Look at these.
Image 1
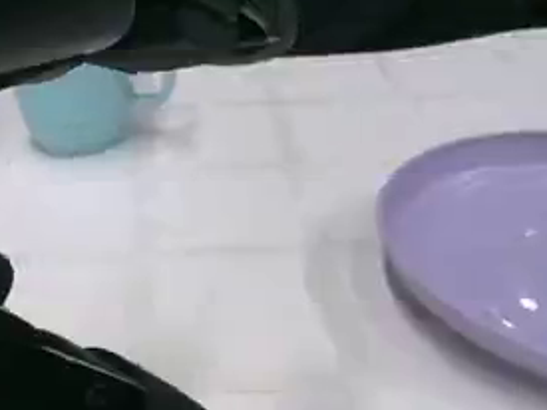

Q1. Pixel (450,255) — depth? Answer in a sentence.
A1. The estimated depth of pixel (450,255) from the camera is 38 centimetres.

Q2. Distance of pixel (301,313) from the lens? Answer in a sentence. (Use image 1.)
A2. Pixel (301,313) has a depth from the camera of 35 centimetres.

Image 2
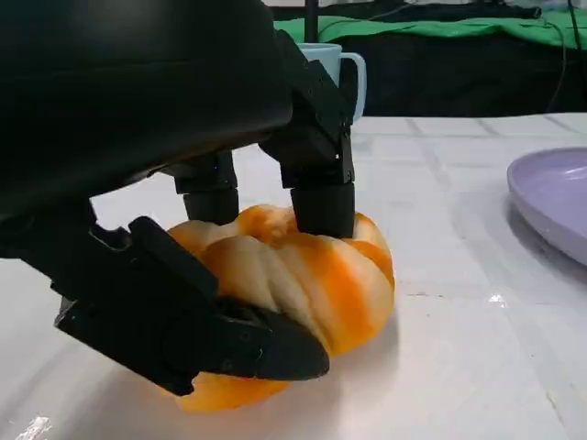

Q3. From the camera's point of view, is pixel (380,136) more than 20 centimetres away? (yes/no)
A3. Yes.

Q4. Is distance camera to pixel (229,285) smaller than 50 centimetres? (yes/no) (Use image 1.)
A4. Yes.

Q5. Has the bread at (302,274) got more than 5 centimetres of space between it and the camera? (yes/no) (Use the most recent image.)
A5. Yes.

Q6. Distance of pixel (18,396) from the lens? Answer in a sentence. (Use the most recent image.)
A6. The picture puts pixel (18,396) at a depth of 14 centimetres.

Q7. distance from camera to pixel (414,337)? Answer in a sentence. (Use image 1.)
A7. In camera coordinates, pixel (414,337) has a depth of 34 centimetres.

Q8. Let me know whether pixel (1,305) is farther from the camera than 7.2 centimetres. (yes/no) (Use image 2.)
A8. Yes.

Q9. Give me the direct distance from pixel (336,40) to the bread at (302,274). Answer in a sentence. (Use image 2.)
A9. distance from pixel (336,40) to the bread at (302,274) is roughly 66 centimetres

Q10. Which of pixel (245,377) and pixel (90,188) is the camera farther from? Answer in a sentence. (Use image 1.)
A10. Measured from the camera, the farther of pixel (245,377) and pixel (90,188) is pixel (90,188).

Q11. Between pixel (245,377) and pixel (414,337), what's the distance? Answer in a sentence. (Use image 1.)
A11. As the crow flies, pixel (245,377) to pixel (414,337) is 8 centimetres.

